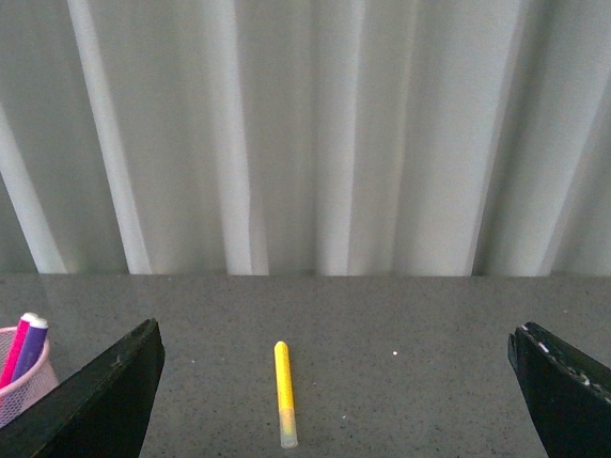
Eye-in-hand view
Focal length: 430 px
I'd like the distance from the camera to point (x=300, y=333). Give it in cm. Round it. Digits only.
54
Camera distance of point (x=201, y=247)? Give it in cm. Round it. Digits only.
69
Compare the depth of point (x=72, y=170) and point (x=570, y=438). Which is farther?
point (x=72, y=170)
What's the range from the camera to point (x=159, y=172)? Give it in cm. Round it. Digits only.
59
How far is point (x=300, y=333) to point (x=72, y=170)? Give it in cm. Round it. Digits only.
41
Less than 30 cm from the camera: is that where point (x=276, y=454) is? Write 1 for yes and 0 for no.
0
